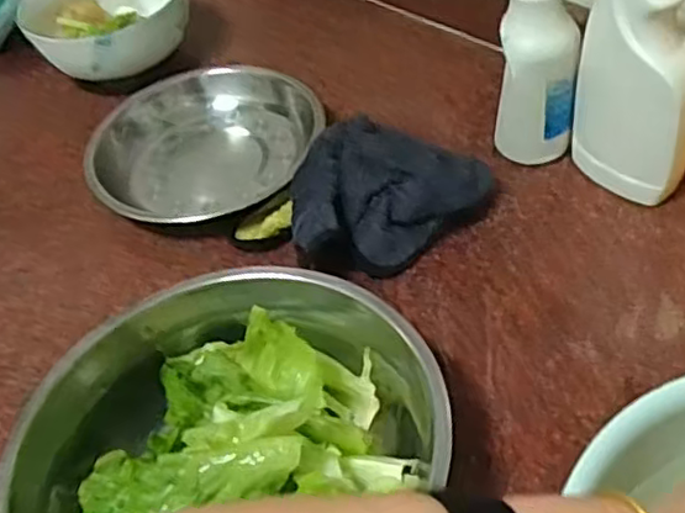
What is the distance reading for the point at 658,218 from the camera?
1.798ft

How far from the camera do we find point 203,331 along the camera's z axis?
0.511 m

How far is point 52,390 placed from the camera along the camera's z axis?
0.456m

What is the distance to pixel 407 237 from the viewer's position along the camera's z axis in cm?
55.4

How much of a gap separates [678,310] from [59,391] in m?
0.385

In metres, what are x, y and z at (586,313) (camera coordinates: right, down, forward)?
(0.164, 0.038, 0.509)

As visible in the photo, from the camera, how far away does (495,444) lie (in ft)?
1.485

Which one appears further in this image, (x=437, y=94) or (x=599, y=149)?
(x=437, y=94)

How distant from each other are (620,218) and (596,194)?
0.094 feet

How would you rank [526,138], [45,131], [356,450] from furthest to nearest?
[45,131], [526,138], [356,450]

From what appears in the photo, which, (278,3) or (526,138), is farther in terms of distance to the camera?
(278,3)

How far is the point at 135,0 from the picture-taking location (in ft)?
2.645

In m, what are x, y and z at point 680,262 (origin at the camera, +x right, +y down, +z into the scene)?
(0.235, 0.004, 0.520)

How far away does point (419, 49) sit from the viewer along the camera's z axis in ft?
2.426

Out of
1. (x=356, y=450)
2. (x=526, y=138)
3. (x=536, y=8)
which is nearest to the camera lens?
(x=356, y=450)

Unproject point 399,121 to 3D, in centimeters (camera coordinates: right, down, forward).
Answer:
(5.0, -11.6, 66.9)

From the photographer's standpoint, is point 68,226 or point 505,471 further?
point 68,226

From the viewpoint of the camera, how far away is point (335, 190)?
550 mm

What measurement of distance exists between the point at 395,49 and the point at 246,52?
0.151 m

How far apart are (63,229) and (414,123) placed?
0.297 metres

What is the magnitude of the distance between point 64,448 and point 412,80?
0.424 metres

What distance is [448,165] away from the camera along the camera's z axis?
0.561 meters

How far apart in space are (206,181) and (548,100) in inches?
11.27
